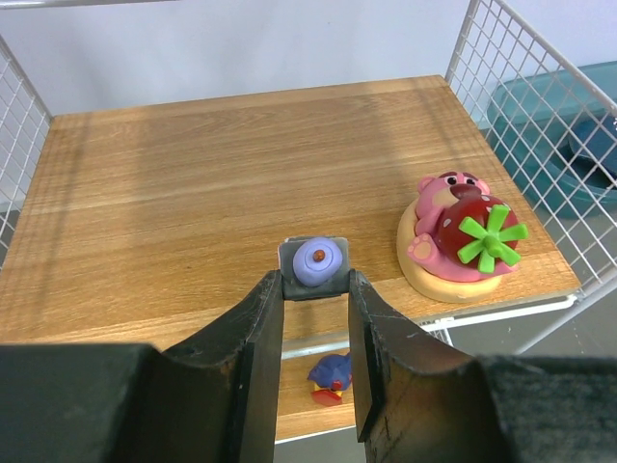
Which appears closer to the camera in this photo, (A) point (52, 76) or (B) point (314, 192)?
(B) point (314, 192)

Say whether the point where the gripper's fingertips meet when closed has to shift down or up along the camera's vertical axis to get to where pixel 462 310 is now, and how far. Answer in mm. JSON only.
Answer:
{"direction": "down", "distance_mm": 19}

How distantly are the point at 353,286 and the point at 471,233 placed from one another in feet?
0.173

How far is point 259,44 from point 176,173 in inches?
12.36

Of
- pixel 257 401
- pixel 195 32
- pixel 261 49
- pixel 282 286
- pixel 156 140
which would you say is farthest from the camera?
pixel 261 49

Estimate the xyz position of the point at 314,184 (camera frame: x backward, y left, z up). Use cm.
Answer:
(-22.6, -0.1, 2.8)

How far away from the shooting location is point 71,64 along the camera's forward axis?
43.9cm

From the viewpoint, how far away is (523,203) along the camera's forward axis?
218 mm

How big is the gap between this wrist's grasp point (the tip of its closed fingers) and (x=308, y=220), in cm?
6.7

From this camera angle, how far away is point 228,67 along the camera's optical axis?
0.486 meters

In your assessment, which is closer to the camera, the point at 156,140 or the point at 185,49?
the point at 156,140

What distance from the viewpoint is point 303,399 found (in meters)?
0.379

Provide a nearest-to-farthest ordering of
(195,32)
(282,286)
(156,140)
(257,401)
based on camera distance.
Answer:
1. (257,401)
2. (282,286)
3. (156,140)
4. (195,32)

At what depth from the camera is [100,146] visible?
246mm

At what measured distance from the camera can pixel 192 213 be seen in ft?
0.700

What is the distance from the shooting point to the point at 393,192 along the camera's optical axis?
0.223m

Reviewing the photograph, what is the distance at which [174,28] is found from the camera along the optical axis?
43.4 centimetres

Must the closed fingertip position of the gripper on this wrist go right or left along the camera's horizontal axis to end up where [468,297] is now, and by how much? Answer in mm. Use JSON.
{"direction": "right", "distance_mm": 70}

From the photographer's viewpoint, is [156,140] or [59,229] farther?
[156,140]

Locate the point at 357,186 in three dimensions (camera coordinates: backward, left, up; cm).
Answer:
(-22.6, -2.6, 2.7)

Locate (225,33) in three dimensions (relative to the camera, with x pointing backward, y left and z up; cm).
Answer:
(-45.2, 10.7, 24.0)

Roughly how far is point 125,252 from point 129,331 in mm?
46

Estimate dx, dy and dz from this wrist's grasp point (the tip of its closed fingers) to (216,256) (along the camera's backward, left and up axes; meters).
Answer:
(-0.047, 0.052, 0.007)

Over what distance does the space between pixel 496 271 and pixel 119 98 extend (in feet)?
1.645

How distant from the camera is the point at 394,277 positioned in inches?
7.49

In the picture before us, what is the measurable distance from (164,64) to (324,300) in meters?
0.417

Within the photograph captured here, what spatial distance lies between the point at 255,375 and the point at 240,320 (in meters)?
0.017
